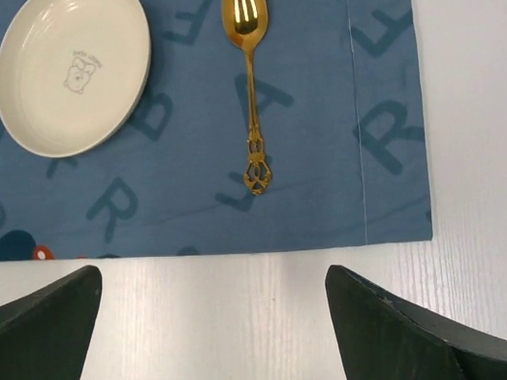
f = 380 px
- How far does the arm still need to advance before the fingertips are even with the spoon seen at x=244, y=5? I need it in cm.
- about 29.0 centimetres
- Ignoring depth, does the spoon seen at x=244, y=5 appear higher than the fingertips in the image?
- yes
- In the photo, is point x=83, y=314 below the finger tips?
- yes
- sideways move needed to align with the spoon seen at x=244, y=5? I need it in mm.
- right: 25 millimetres
